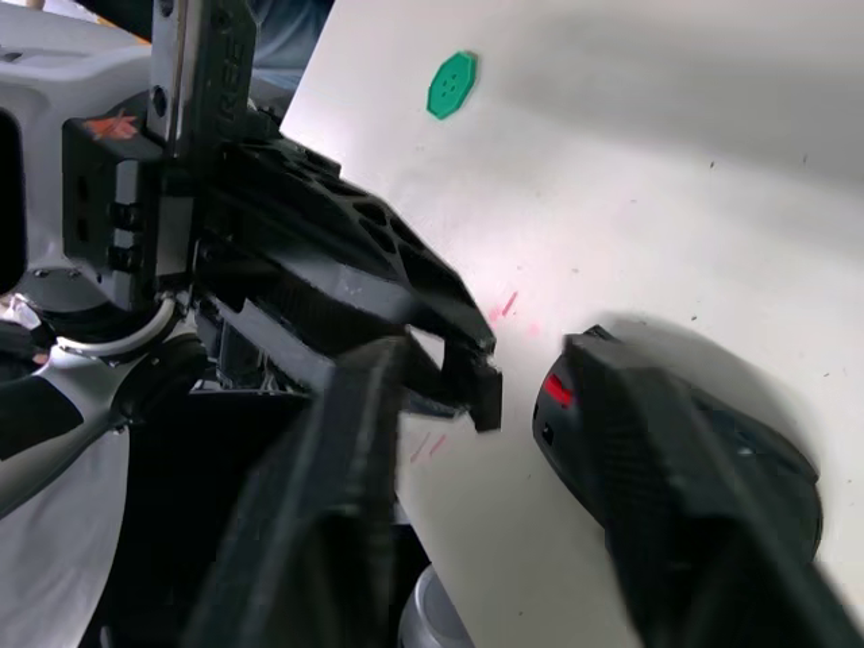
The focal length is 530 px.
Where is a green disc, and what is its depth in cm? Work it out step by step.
Position in the image: (448, 84)
Opposite edges: (433, 116), (470, 52)
Apparent span = √((470 - 433)² + (116 - 52)²) = 74 px
Physical span ≈ 4.7 cm
Depth = focal length × physical span / apparent span = 530 × 4.7 / 74 = 33.7 cm
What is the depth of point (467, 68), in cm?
34.7
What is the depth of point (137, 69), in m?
0.12
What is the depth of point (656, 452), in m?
0.06
